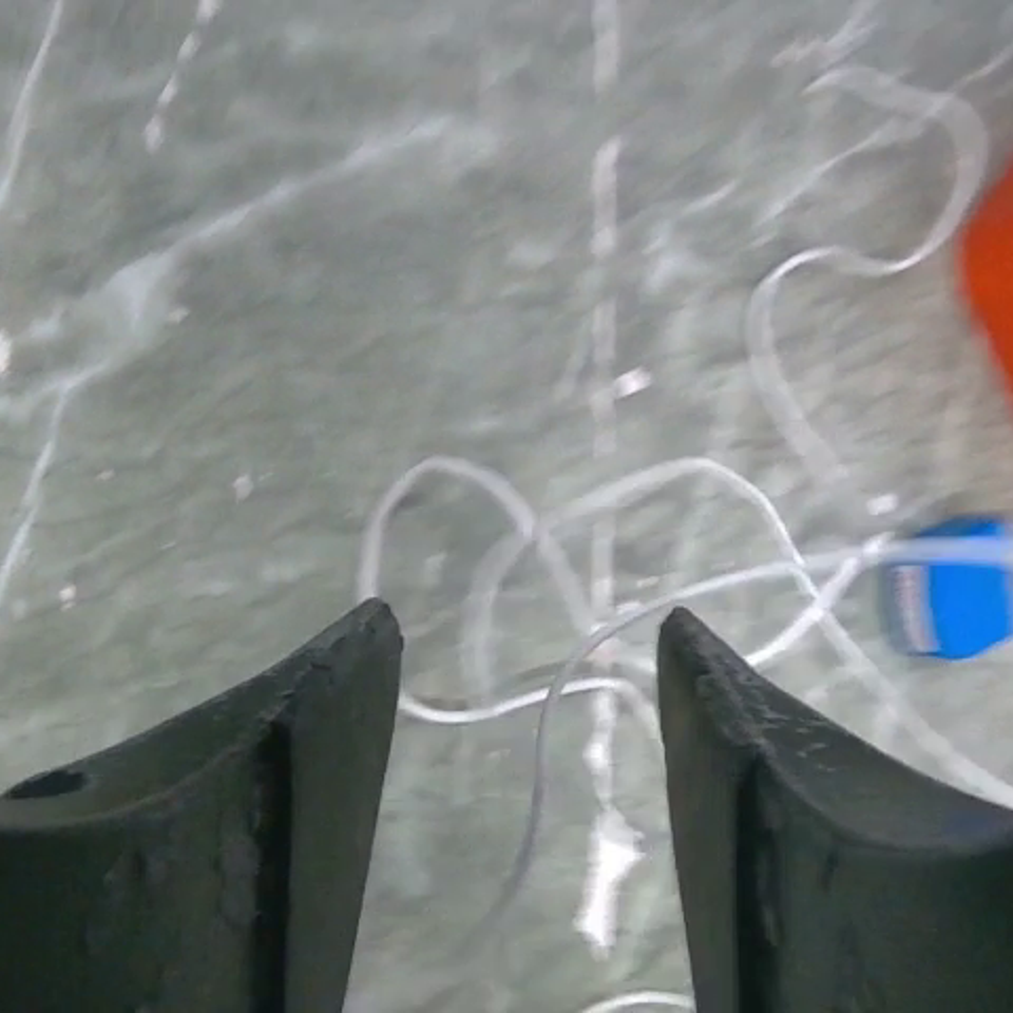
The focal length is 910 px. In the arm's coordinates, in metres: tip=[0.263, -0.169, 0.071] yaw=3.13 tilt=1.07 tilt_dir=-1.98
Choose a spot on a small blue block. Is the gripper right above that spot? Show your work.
Small blue block: at (948, 600)
Spot straight below the gripper: (367, 600)
Gap right in the image ≈ 0.191 m
Gap up in the image ≈ -0.002 m
Image right, in the arm's axes = (cos(yaw), sin(yaw)) = (cos(3.13), sin(3.13)) = (-1.000, 0.012)
Image up, in the arm's axes = (-sin(yaw), cos(yaw)) = (-0.012, -1.000)
Move = gap right · image right + gap up · image up = 0.191 · (-1.000, 0.012) + (-0.002) · (-0.012, -1.000) = (-0.191, 0.004) m
Target = tip + move = (0.263, -0.169) + (-0.191, 0.004) = (0.072, -0.165) m
Length of the move = √((-0.191)² + 0.004²) = 0.191 m
Lined up (within 0.02 m)? 0.191 ≥ 0.02, so no
